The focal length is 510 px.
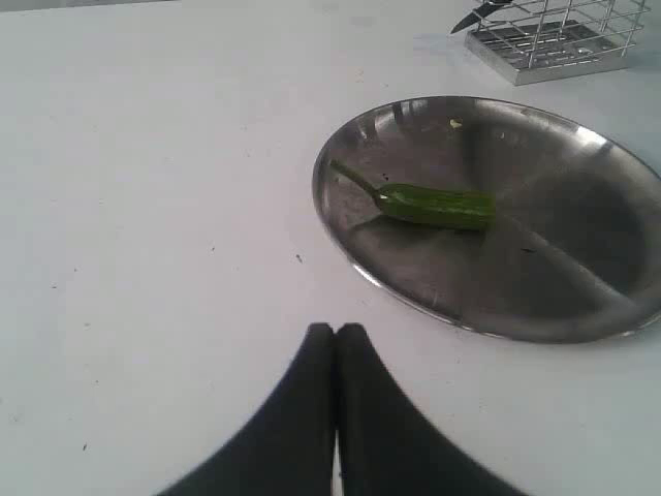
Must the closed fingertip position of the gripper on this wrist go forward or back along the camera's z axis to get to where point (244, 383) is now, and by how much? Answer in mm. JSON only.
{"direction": "forward", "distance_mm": 121}

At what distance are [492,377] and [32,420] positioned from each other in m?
0.210

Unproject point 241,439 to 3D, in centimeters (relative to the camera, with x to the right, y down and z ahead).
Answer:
(-1.2, 3.0, 7.2)

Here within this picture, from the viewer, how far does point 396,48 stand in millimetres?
589

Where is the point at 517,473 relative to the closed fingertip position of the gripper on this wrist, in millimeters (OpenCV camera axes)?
(78, 73, 97)

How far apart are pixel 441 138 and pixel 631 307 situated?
19.4 centimetres

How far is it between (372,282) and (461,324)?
55 millimetres

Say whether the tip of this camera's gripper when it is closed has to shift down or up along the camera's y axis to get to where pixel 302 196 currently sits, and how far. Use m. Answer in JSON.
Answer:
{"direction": "up", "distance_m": 0.052}

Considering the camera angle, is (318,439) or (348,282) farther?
(348,282)

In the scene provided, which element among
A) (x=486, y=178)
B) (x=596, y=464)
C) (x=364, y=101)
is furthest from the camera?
(x=364, y=101)

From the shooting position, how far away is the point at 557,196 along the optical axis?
370 millimetres

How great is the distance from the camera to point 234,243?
0.315 meters

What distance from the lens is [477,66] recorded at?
0.560 meters

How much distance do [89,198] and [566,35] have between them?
56.5 cm

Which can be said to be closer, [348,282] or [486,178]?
[348,282]

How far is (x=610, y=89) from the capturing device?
0.538m

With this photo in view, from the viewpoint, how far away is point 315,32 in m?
0.611

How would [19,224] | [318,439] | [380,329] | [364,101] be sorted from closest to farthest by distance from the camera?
[318,439] < [380,329] < [19,224] < [364,101]

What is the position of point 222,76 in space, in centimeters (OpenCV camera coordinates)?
(-10.3, -14.4, 49.8)

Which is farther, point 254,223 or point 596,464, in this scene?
point 254,223

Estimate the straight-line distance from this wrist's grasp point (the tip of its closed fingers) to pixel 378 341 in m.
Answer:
0.149

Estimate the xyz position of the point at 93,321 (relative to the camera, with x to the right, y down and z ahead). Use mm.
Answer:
(-120, 49, 262)

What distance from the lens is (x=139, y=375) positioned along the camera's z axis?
9.46 inches

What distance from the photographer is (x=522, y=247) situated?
32.7 cm

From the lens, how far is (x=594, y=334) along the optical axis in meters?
0.270

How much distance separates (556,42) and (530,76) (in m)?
0.106

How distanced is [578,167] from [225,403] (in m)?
0.321
